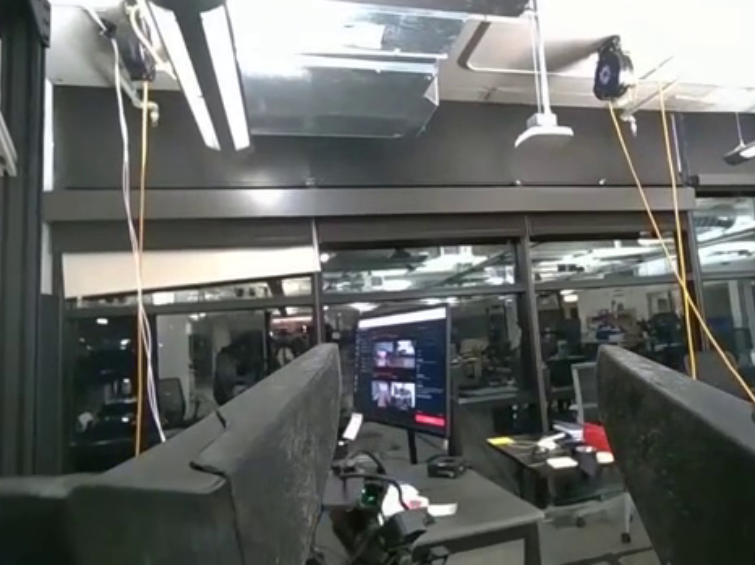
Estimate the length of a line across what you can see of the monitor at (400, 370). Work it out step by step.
Physical span ≈ 30.2 cm
Opposite edges: (400, 313), (400, 426)
Apparent span = 426 - 313 = 113 px
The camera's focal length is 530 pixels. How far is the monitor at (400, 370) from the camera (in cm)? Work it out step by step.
Distance from the camera = focal length * physical span / apparent span = 530 * 30.2 / 113 = 141.6 cm
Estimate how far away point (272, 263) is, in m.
3.460
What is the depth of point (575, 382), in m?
3.577
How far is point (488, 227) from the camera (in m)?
3.802
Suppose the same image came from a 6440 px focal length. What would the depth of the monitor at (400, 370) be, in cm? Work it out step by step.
Distance from the camera = focal length * physical span / apparent span = 6440 * 30.2 / 113 = 1721.1 cm
